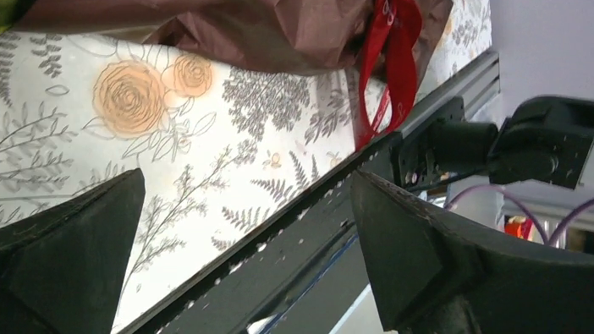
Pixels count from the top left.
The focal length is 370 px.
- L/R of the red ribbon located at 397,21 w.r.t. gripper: Right
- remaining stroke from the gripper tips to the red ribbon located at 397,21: 6 in
